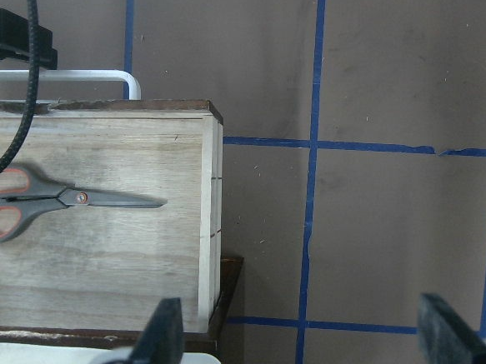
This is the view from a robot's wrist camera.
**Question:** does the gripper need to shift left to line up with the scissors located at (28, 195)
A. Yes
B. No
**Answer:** A

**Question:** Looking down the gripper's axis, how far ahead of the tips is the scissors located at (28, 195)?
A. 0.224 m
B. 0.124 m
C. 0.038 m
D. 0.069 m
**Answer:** A

